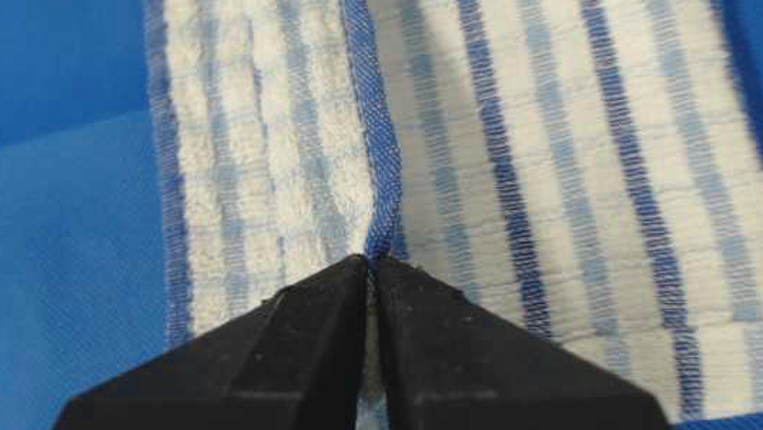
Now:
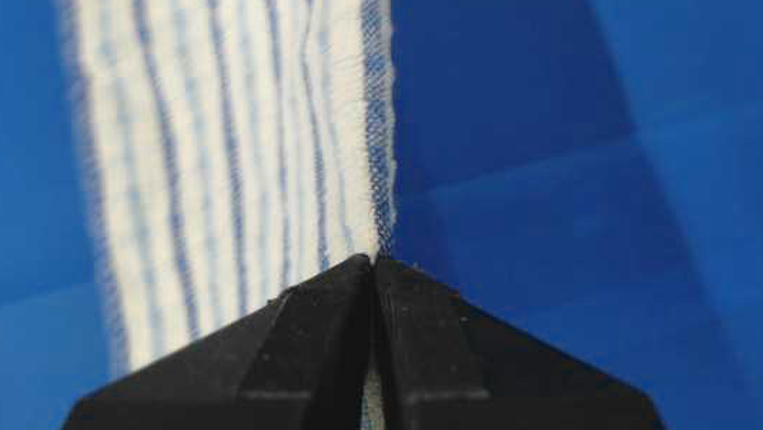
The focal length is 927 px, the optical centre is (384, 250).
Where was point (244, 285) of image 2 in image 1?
[547, 55]
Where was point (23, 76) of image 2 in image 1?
out of view
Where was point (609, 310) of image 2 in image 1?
out of view
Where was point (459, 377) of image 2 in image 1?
on the gripper
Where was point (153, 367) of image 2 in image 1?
on the gripper
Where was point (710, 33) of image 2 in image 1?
out of view
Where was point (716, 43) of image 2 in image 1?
out of view
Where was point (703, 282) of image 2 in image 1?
out of view
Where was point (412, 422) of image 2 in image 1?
on the gripper
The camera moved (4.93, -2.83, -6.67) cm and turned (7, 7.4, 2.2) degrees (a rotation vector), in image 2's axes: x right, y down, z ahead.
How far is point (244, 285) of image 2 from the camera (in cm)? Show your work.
Match in image 1: (547, 55)
Lens distortion: small
Corrected for the turn = (547, 55) rotated by (-7, -7.4, -2.2) degrees = (419, 169)
Parallax in x = 419 − 244 = 175 px
Pixels from centre = 419 − 384 = 35 px
Depth = (focal length × move right − pixels from centre × move ahead) ÷ parallax = (927 × 4.93 − 35 × (-6.67)) ÷ 175 = (4570.11 − (-233.45)) ÷ 175 = 4803.56 ÷ 175 = 27.4 cm
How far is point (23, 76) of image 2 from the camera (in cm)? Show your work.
Match in image 1: out of view, so can't triangulate
Depth ≈ 30.3 cm
